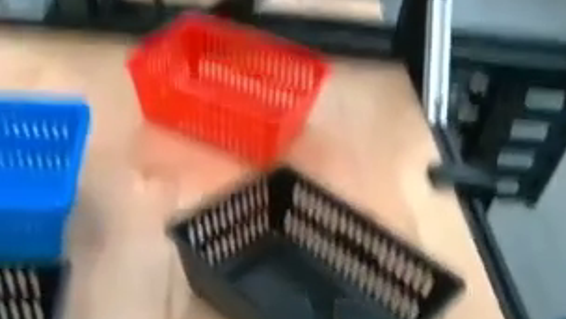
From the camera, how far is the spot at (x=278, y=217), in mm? About 441mm.
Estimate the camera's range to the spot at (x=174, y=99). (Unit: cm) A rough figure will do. It's about 51cm away.
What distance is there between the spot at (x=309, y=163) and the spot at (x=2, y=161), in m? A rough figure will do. Around 0.25m, point to point.
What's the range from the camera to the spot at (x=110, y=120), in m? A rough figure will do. Its depth is about 0.54m.
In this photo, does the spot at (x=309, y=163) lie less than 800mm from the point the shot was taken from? Yes
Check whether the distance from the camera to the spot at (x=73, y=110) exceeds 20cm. Yes
